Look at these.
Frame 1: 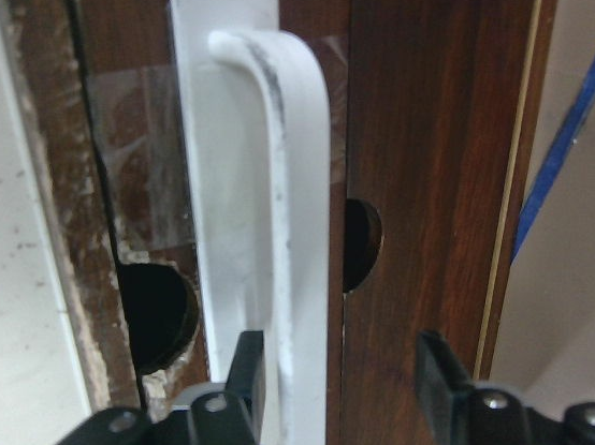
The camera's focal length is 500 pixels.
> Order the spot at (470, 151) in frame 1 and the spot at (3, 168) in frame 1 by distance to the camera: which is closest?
the spot at (3, 168) in frame 1
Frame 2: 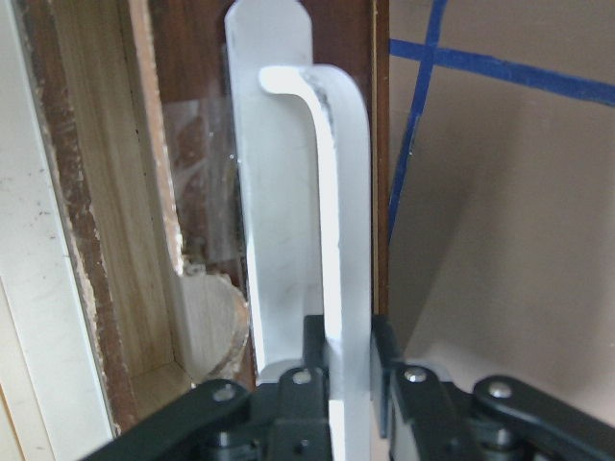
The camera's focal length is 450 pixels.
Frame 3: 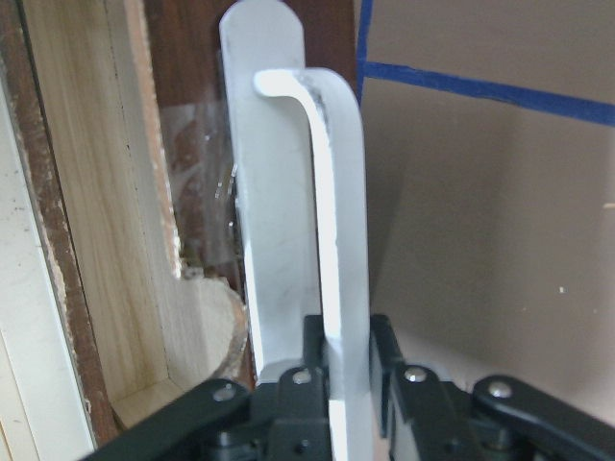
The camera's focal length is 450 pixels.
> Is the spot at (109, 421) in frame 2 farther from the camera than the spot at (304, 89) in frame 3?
yes
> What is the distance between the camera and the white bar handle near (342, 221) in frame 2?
0.125 m
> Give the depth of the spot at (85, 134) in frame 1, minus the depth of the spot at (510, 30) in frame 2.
-0.115 m
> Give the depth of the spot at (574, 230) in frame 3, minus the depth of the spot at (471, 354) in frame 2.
-0.072 m
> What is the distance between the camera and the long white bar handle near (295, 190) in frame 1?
0.114 m
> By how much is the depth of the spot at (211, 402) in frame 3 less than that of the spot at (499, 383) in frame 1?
0.179 m
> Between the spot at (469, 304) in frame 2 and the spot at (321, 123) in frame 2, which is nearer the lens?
the spot at (321, 123) in frame 2
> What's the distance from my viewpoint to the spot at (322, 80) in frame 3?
0.118 m
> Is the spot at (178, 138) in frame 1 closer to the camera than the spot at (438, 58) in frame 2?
yes
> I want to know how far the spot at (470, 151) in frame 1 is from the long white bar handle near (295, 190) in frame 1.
0.119 m
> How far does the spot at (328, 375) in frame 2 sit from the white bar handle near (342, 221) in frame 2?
0.047 m
